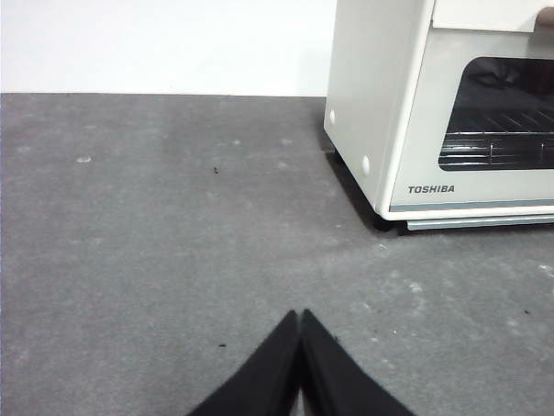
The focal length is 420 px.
alignment offset from the tool axis to the toaster oven at 455,118	11.4 cm to the right, then 3.3 cm up
